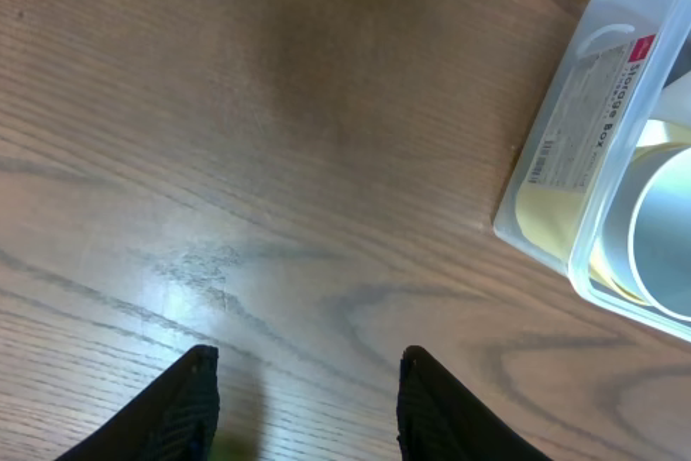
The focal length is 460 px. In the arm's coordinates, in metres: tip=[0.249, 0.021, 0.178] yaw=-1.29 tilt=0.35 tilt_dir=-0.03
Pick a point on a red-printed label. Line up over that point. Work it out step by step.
Red-printed label: pixel (643, 44)
Where the gripper would land: (263, 227)
Error right in the image ≈ 0.169 m
Error up in the image ≈ 0.097 m
Image right, in the arm's axes = (cos(yaw), sin(yaw)) = (cos(-1.29), sin(-1.29)) = (0.277, -0.961)
Image up, in the arm's axes = (-sin(yaw), cos(yaw)) = (0.961, 0.277)
Move = error right · image right + error up · image up = 0.169 · (0.277, -0.961) + 0.097 · (0.961, 0.277) = (0.140, -0.136) m
New position = tip + move = (0.249, 0.021) + (0.140, -0.136) = (0.389, -0.115) m
Length of the move = √(0.140² + (-0.136)²) = 0.195 m
Lined up to begin with (within 0.02 m)? 0.195 ≥ 0.02, so no
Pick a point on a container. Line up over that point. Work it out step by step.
Container: pixel (669, 17)
Where the gripper would land: (263, 227)
Error right in the image ≈ 0.169 m
Error up in the image ≈ 0.105 m
Image right, in the arm's axes = (cos(yaw), sin(yaw)) = (cos(-1.29), sin(-1.29)) = (0.277, -0.961)
Image up, in the arm's axes = (-sin(yaw), cos(yaw)) = (0.961, 0.277)
Move = error right · image right + error up · image up = 0.169 · (0.277, -0.961) + 0.105 · (0.961, 0.277) = (0.148, -0.133) m
New position = tip + move = (0.249, 0.021) + (0.148, -0.133) = (0.397, -0.112) m
Length of the move = √(0.148² + (-0.133)²) = 0.199 m
Lined up to begin with (within 0.02 m)? 0.199 ≥ 0.02, so no
